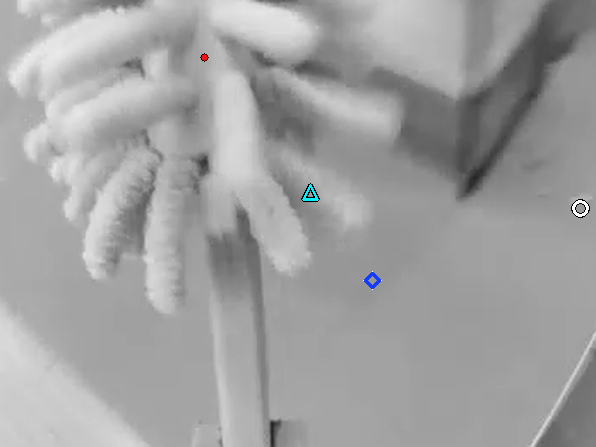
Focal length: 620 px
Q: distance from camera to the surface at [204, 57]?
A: 3.8 in
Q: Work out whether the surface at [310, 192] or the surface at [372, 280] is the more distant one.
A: the surface at [372, 280]
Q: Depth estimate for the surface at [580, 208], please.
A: 25.2 in
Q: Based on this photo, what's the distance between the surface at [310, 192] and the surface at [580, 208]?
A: 24.4 in
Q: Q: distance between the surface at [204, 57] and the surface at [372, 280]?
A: 22.3 in
